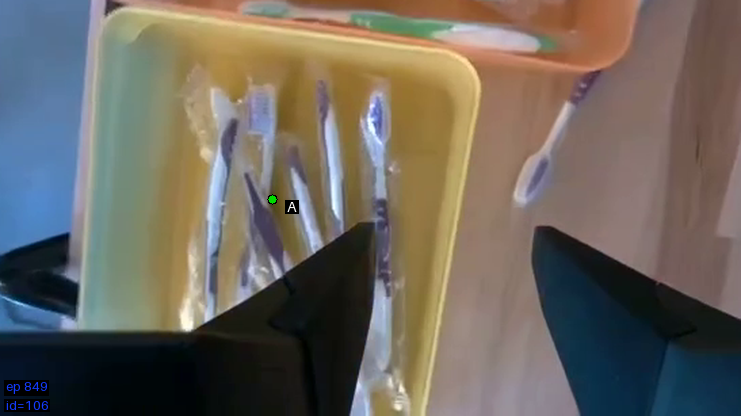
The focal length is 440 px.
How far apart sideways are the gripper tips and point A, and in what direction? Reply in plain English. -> For point A: 96 millimeters left.
